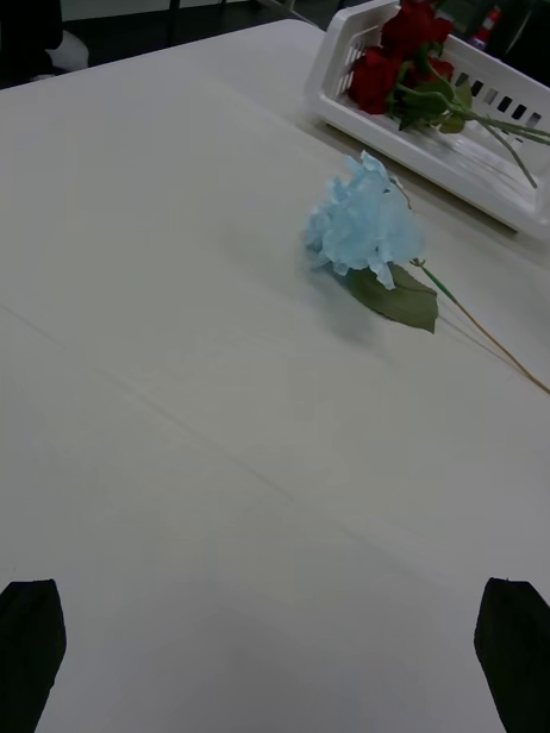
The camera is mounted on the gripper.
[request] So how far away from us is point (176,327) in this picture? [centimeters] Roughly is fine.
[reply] From where the picture was taken, point (176,327) is about 33 cm away.
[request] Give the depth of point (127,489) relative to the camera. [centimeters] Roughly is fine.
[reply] In camera coordinates, point (127,489) has a depth of 25 cm.
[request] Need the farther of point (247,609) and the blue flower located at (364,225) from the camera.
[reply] Of point (247,609) and the blue flower located at (364,225), the one farther from the camera is the blue flower located at (364,225).
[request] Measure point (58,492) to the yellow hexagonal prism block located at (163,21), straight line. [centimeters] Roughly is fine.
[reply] I don't see the yellow hexagonal prism block anywhere in the frame.
